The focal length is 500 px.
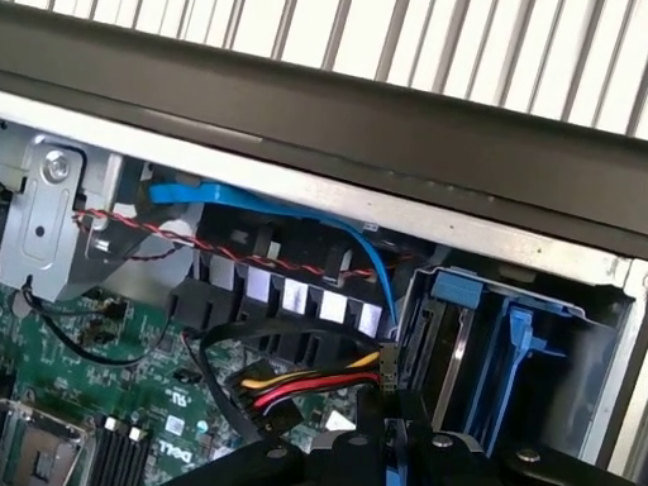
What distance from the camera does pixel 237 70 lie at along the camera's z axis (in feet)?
0.60

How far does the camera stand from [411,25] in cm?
34.7

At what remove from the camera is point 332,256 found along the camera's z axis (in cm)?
23.3

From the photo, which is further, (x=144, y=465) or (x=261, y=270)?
(x=144, y=465)

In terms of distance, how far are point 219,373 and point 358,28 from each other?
0.26 meters

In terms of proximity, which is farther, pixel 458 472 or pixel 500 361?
pixel 500 361

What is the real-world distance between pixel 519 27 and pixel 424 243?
217 mm

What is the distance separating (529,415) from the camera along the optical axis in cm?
20.3

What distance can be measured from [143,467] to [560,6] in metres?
0.43

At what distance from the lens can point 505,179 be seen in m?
0.15

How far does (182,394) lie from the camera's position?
0.35m

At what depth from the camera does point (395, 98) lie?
167 millimetres

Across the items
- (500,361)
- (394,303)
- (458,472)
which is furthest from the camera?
(394,303)

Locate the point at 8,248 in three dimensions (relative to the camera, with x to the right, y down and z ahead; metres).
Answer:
(-0.182, 0.004, 0.295)

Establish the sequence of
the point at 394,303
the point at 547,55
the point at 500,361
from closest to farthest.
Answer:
the point at 500,361, the point at 394,303, the point at 547,55

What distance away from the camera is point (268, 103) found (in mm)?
177

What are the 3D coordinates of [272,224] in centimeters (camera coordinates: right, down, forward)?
(-2.5, -0.9, 24.7)

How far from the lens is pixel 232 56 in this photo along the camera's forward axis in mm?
187

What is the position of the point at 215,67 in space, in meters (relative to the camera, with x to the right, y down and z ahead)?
(-0.039, -0.063, 0.184)

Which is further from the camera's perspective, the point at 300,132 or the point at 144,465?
the point at 144,465

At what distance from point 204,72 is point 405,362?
128 millimetres

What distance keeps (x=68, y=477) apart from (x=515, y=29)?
45.2 centimetres

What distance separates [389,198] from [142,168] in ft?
0.38
